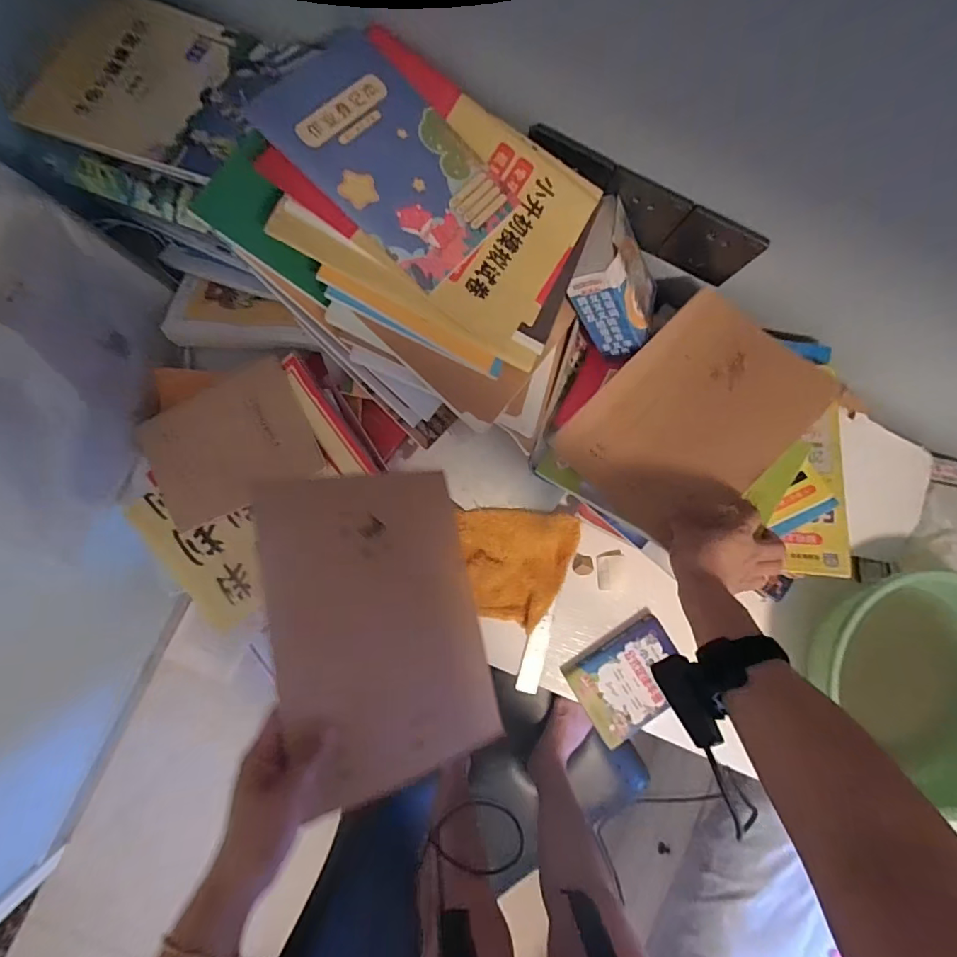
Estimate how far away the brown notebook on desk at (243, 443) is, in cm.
58.1
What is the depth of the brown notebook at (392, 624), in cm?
41.8
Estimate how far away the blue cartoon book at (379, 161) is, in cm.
44.3
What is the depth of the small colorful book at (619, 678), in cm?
64.6
